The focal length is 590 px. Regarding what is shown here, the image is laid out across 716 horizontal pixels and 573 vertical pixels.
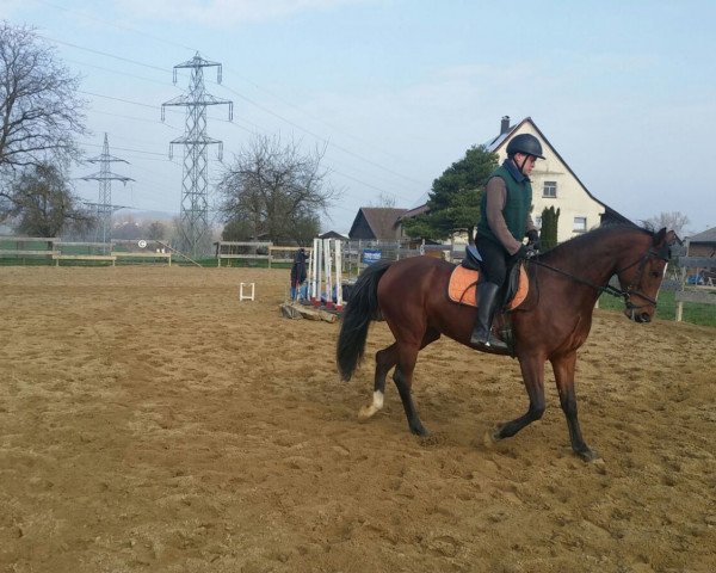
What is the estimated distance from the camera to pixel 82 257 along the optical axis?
3294cm

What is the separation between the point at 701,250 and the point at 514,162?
50477 millimetres

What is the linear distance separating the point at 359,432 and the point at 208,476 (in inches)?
65.4

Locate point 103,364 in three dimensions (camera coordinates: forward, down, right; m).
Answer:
(7.94, 1.06, -3.45)

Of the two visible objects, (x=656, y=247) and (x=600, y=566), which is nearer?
(x=600, y=566)

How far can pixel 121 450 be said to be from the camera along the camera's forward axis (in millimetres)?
4891

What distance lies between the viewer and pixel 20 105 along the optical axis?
34281 mm

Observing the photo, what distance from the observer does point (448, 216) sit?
3709cm

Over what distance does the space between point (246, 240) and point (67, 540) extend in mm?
47191

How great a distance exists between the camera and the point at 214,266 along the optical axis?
126 ft

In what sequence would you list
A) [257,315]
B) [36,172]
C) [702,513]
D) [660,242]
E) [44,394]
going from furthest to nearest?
[36,172], [257,315], [44,394], [660,242], [702,513]

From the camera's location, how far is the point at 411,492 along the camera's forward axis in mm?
4215

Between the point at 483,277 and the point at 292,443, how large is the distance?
89.1 inches

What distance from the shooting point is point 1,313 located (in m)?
12.3

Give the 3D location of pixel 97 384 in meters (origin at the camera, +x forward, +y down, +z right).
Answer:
(6.94, 1.16, -3.09)

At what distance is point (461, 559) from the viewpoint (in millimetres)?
3328

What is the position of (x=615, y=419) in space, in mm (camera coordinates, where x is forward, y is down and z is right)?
(6250, 1418, 2741)

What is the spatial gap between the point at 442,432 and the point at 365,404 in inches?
36.1

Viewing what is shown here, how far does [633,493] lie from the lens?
4.30 meters

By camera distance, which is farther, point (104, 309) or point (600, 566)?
point (104, 309)

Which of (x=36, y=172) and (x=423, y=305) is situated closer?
(x=423, y=305)

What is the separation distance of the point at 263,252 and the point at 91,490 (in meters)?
41.4

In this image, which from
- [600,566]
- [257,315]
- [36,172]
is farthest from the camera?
[36,172]
